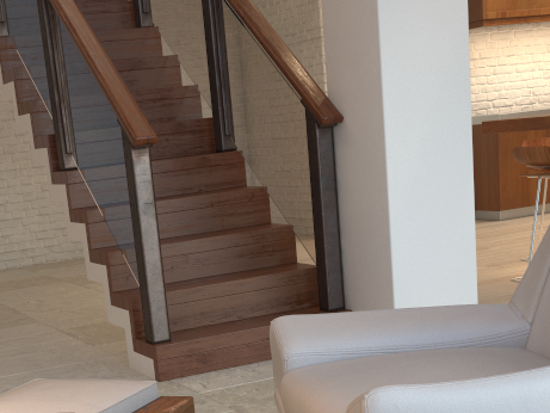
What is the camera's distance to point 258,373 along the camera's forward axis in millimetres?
4498

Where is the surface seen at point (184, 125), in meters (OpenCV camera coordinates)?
(-0.50, -0.43, 5.87)

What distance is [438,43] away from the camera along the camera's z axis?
4.68 meters

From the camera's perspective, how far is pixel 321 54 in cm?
938

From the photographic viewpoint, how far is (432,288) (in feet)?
15.4

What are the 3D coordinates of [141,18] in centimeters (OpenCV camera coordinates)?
(-82, -112, 661)

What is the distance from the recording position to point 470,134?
4.77m

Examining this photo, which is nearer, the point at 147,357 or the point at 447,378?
the point at 447,378

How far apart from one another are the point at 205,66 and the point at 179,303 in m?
1.65

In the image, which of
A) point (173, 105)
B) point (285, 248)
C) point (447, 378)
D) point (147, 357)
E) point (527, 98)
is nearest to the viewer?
point (447, 378)

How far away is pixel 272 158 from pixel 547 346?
2.85 metres

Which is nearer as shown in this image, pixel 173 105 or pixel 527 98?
pixel 173 105

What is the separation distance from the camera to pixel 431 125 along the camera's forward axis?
15.3 feet

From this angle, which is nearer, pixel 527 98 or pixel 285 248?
pixel 285 248

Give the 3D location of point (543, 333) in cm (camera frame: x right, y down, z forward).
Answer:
(68, 32, 268)

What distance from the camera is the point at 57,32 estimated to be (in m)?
5.27

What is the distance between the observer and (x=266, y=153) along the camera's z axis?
541cm

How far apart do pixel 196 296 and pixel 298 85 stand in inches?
41.9

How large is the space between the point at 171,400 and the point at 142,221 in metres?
1.87

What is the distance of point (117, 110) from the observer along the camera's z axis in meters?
4.52

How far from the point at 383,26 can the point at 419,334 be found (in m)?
2.05

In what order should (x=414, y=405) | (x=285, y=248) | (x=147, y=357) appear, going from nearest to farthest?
(x=414, y=405)
(x=147, y=357)
(x=285, y=248)

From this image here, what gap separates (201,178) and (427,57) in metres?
1.50
